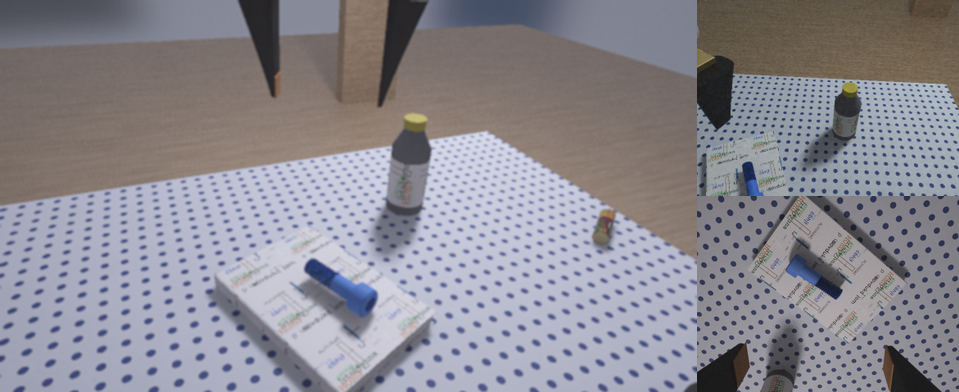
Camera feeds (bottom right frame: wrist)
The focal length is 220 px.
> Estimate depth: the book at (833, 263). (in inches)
About 13.1 in
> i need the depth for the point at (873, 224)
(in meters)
About 0.331 m
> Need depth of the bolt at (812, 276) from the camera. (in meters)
About 0.315 m
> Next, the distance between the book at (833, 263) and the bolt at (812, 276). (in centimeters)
About 4.0 cm
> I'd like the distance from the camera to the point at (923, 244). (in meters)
About 0.339 m
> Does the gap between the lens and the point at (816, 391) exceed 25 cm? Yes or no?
Yes
